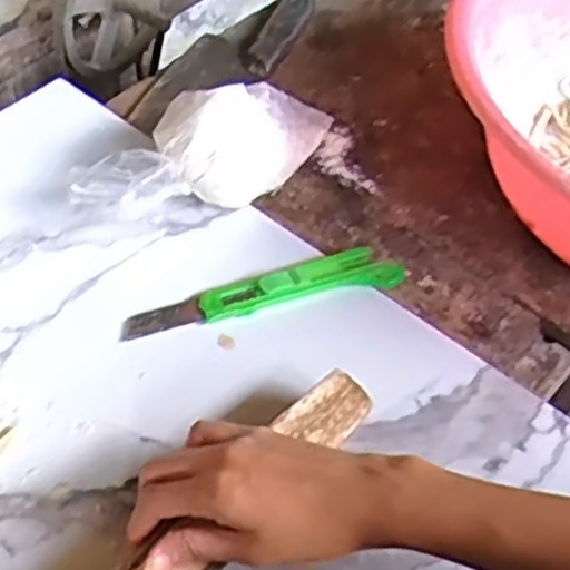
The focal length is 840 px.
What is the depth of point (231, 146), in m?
0.573
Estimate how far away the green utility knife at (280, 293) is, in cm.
56.5
